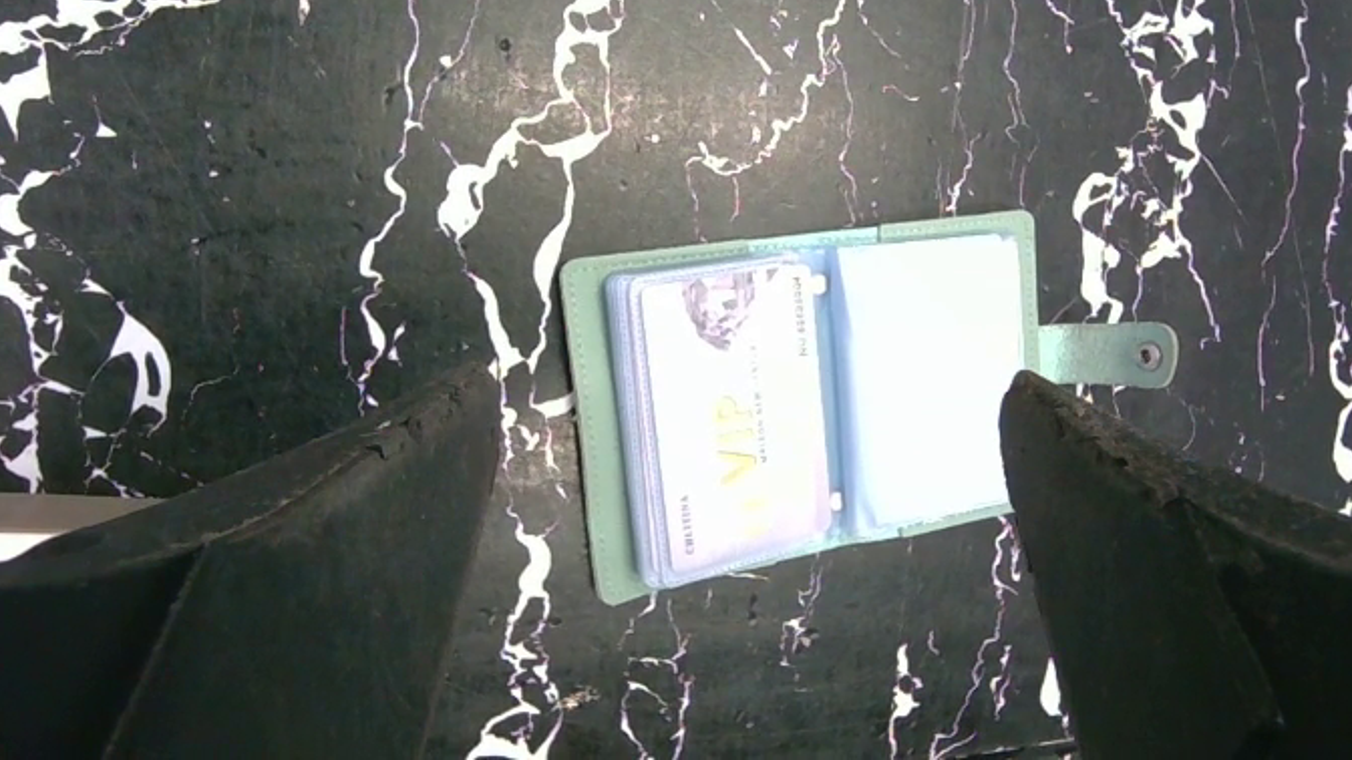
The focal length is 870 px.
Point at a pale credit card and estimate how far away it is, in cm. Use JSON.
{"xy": [731, 318], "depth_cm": 25.6}
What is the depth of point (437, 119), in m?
0.238
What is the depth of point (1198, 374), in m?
0.339
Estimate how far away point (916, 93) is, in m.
0.288
